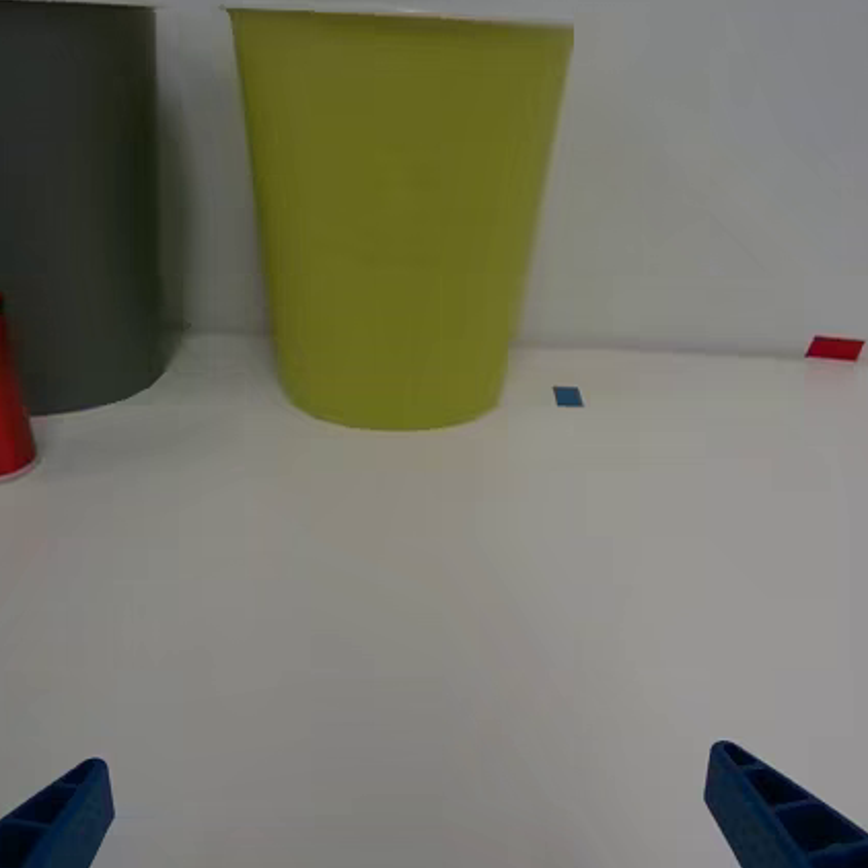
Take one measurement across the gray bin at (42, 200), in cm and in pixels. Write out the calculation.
Physical size ≈ 22.8 cm
Edge pixels: (32, 2), (48, 414)
Apparent size = √((48 − 32)² + (414 − 2)²) = 412 px
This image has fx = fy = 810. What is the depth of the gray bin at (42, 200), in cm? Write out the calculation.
Depth = focal length × physical size / apparent size = 810 × 22.8 / 412 = 44.8 cm
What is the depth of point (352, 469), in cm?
47.9
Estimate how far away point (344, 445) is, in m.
0.508
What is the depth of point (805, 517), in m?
0.455
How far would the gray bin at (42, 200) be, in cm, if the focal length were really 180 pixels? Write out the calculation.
Depth = focal length × physical size / apparent size = 180 × 22.8 / 412 = 10.0 cm
